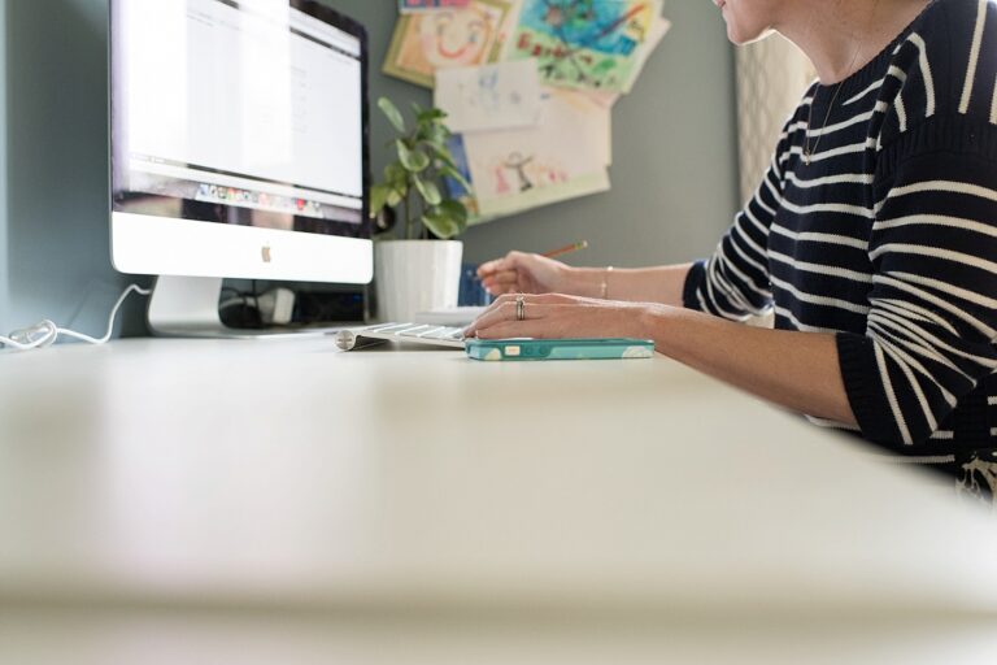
I'm curious how wide the potted plant is.
Answer:
Just about 0.4 ft.
What's the overall length of the smartphone?
Answer:
It's about 0.4 ft long.
how long is the thing, the potted plant
Answer:
It's about 0.8 ft long.
Is the white plant pot small enough across to fit a 0.8 ft opening? Reply YES or NO.
Answer:
YES.
Depth of the monitor stand from the viewer?
Answer:
4.1 ft.
Depth estimate for the white plant pot, please.
Answer:
Its depth is about 4.8 ft.
